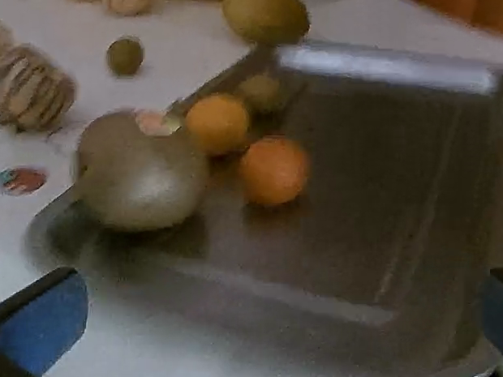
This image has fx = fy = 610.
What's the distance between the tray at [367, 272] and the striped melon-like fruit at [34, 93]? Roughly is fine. They're about 21 cm apart.
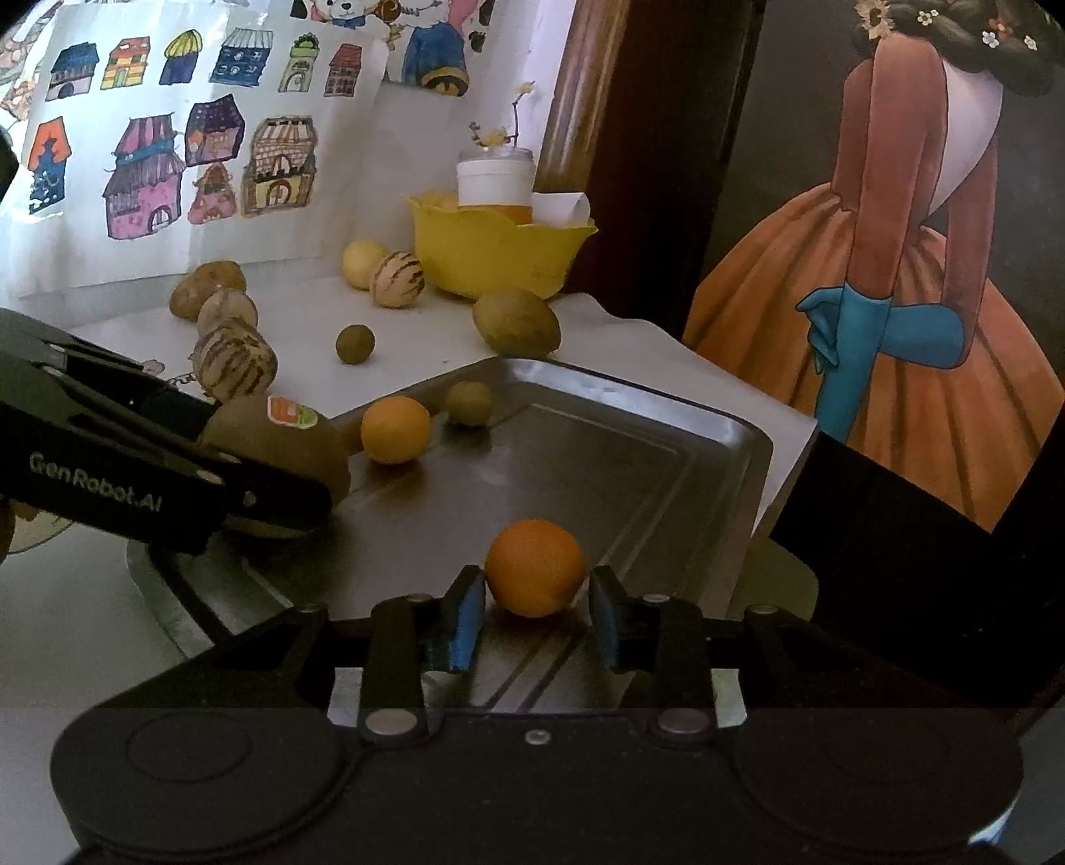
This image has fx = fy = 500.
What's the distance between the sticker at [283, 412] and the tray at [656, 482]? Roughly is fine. They're about 19 cm apart.
